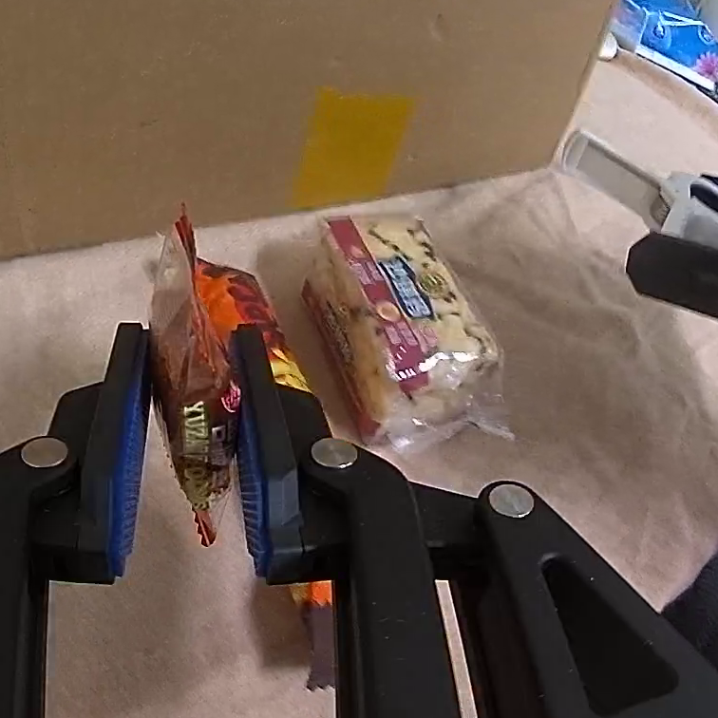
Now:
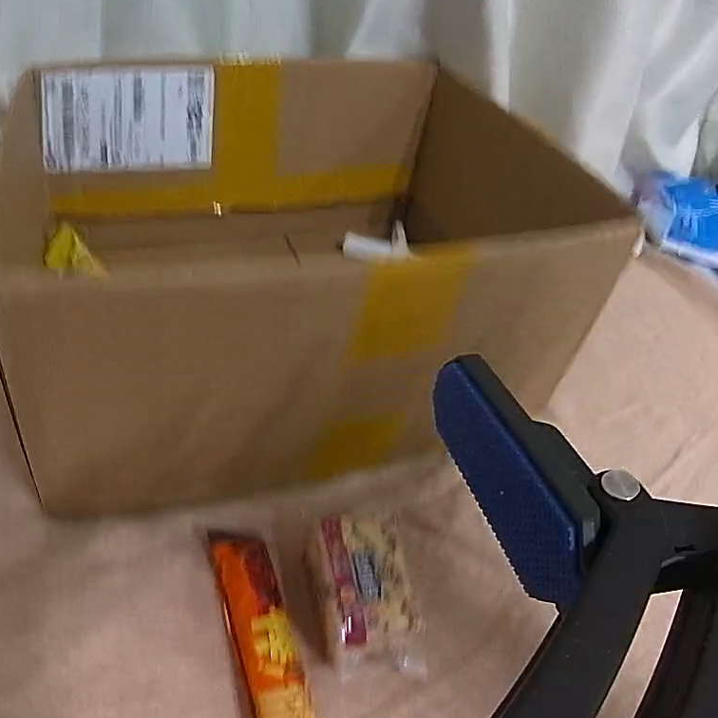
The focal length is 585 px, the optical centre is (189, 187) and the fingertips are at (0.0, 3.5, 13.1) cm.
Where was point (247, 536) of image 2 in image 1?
[226, 267]
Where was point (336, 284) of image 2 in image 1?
out of view
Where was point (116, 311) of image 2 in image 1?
out of view
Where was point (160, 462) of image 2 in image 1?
[101, 145]
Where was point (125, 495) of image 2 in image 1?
[54, 215]
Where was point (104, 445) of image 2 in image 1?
[22, 94]
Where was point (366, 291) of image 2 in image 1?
out of view
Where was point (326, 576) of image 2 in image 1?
[349, 291]
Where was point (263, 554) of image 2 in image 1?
[251, 285]
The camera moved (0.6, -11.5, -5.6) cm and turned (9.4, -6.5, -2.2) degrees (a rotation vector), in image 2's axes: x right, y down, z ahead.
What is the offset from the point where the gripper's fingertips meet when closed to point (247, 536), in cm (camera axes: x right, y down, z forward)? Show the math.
Same point in image 1: (226, 267)
Lens distortion: too large to triangulate
Depth: about 25.8 cm
Right of the camera: about 2.9 cm
Down from the camera: about 17.7 cm
Offset = (right, down, depth) - fingertips = (2.9, 17.7, 25.8) - (0.0, 3.5, 13.1) = (2.9, 14.2, 12.7) cm
Would the fingertips close on that exact spot? no
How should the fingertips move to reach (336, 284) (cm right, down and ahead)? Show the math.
Same point in image 1: out of view, so can't triangulate
Depth: about 21.1 cm
Right of the camera: about 5.5 cm
Down from the camera: about 3.6 cm
Offset = (right, down, depth) - fingertips = (5.5, 3.6, 21.1) - (0.0, 3.5, 13.1) = (5.5, 0.1, 8.0) cm
Would the fingertips close on that exact spot? no
